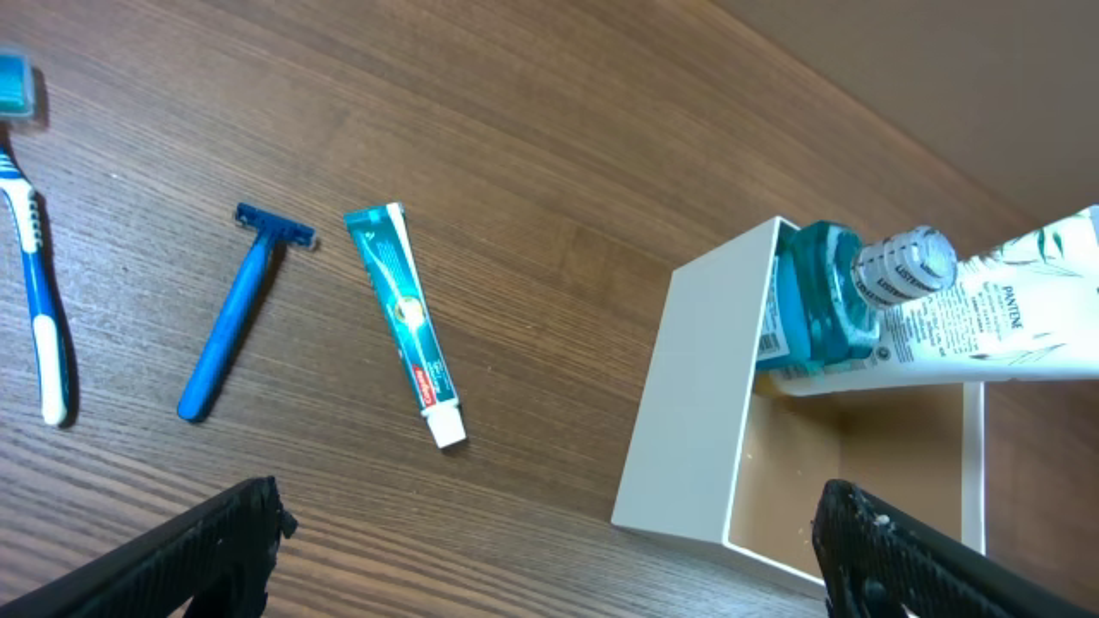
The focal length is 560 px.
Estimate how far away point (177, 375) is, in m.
0.270
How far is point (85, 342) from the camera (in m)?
0.259
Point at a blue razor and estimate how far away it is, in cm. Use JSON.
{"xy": [280, 230], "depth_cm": 29.6}
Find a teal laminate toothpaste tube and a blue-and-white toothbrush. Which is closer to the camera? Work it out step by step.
Teal laminate toothpaste tube: at (375, 224), depth ≈ 31.9 cm
Blue-and-white toothbrush: at (28, 222), depth ≈ 25.3 cm
Depths: 25.3 < 31.9
Closer: blue-and-white toothbrush
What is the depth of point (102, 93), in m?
0.289
